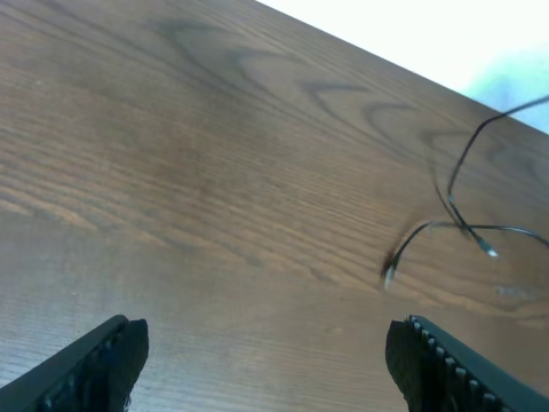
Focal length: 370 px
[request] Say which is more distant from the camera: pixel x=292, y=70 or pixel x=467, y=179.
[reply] pixel x=467, y=179
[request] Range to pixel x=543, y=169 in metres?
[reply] 0.659
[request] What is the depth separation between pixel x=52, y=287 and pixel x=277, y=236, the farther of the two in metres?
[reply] 0.096
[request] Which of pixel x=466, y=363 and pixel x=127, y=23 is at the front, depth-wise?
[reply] pixel x=466, y=363
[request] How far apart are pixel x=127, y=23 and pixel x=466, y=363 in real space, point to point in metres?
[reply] 0.482
